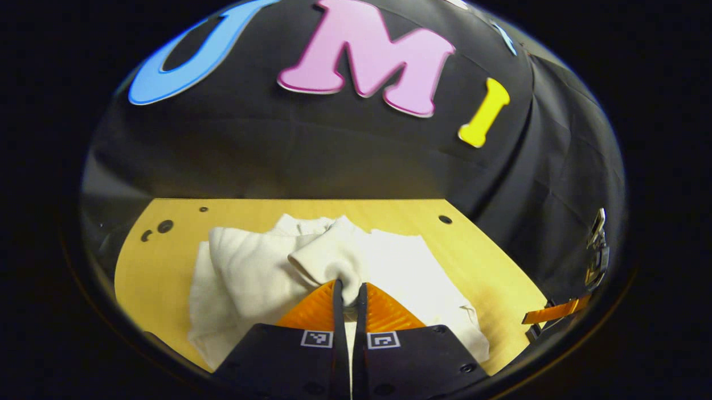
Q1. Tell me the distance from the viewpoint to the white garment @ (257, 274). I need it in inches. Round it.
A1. About 6 in

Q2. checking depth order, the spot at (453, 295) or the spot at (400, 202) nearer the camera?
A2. The spot at (453, 295)

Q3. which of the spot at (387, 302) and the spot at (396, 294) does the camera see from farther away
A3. The spot at (396, 294)

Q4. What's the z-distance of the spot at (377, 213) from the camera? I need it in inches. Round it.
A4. About 21 in

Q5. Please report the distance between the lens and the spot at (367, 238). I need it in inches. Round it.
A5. About 16 in

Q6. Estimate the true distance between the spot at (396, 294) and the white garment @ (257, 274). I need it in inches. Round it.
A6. About 10 in

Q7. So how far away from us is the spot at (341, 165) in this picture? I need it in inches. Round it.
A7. About 17 in

